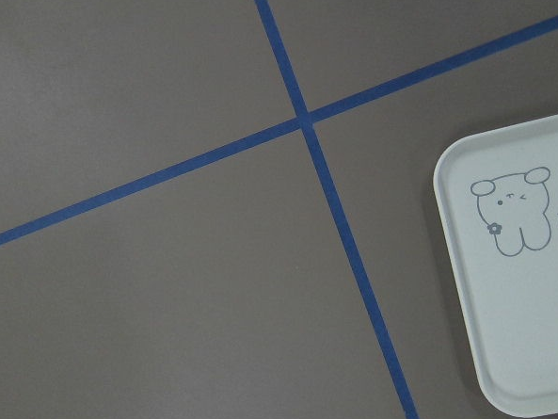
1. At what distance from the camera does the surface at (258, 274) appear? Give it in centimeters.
Roughly 36.9cm.
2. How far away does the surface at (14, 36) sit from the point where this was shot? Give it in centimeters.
The depth is 39.5cm.
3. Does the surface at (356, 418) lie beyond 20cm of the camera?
Yes
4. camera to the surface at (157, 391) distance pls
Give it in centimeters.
That's 38.2cm.
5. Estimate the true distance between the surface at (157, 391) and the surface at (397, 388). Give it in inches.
It's about 8.1in.
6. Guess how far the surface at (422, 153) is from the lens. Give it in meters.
Roughly 0.349m from the viewpoint.
